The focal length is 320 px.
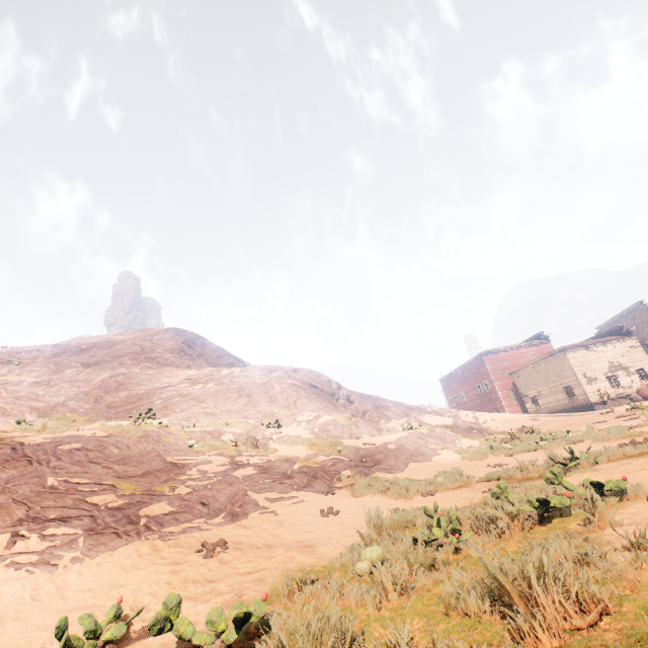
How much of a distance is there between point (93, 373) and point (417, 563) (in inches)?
1056

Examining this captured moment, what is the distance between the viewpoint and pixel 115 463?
329 inches

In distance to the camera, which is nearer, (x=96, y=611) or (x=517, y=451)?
(x=96, y=611)

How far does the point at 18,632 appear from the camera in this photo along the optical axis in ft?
10.8

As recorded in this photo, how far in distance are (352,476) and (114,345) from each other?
107 feet

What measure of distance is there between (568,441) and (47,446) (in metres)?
16.1

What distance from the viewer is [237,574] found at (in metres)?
4.32

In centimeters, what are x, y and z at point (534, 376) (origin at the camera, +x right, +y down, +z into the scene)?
(2772, 688, 4275)

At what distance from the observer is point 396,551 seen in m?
4.04

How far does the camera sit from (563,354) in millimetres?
37844

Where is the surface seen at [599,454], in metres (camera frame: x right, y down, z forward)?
(6.10, 2.88, 7.17)

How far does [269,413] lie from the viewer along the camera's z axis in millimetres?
18625

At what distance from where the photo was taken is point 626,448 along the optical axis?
7.21 meters

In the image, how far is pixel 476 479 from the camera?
27.5ft

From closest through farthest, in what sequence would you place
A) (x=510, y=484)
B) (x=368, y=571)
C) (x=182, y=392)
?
(x=368, y=571)
(x=510, y=484)
(x=182, y=392)

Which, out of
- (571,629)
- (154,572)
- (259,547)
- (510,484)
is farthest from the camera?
(510,484)

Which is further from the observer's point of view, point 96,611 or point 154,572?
point 154,572

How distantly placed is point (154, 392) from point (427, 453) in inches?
659

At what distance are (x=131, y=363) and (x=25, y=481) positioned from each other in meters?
23.5

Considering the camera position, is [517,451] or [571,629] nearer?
[571,629]

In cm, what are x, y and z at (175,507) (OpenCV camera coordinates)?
(-320, 396, 698)

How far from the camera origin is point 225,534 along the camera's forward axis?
6199 mm

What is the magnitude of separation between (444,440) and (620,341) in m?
36.5
